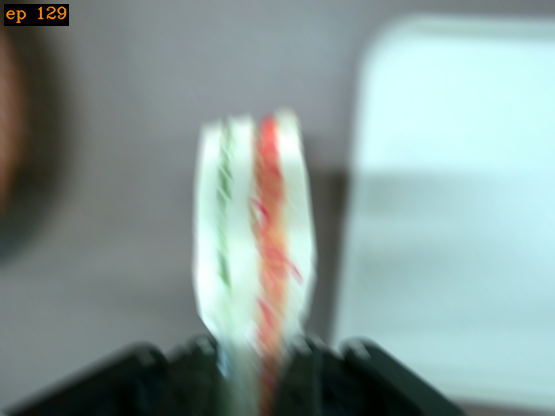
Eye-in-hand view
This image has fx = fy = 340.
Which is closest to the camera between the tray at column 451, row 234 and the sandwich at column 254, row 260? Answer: the sandwich
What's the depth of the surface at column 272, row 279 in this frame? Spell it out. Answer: twelve centimetres
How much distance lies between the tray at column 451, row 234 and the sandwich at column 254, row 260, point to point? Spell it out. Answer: eighteen centimetres
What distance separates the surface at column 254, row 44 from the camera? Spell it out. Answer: twenty-two centimetres
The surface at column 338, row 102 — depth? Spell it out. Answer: twenty-three centimetres
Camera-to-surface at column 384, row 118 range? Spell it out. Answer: twenty-three centimetres
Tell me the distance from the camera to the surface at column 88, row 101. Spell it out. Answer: twenty-four centimetres
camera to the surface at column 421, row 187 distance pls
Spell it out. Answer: twenty-four centimetres
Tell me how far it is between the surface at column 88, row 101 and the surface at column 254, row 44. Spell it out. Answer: thirteen centimetres
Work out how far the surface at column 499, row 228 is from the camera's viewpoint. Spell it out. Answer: twenty-four centimetres
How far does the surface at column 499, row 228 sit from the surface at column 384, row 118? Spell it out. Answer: twelve centimetres
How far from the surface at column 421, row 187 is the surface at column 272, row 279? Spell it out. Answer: sixteen centimetres
